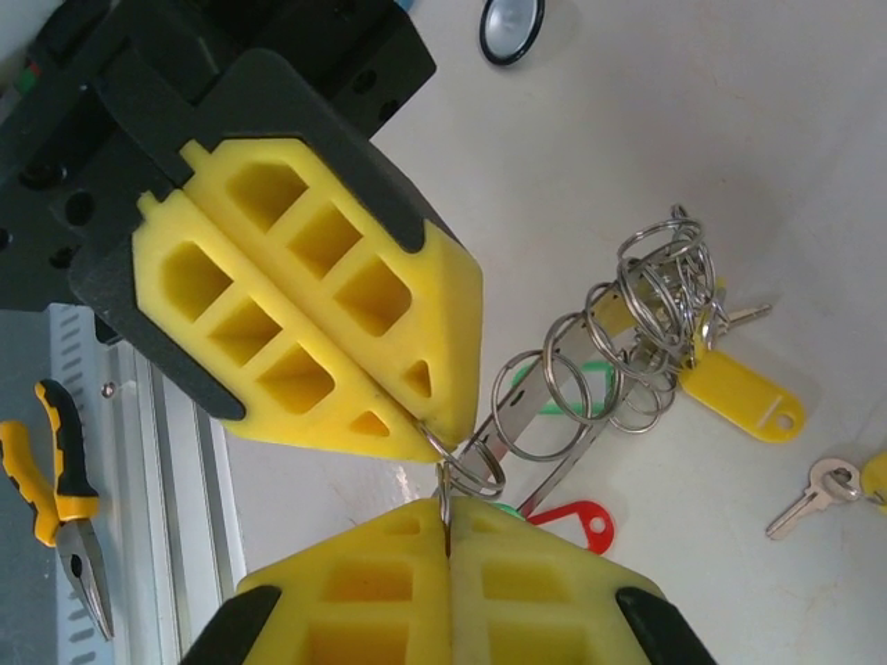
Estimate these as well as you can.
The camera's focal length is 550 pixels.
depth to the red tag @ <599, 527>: 22 cm
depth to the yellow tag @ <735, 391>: 21 cm
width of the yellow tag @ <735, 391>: 2 cm
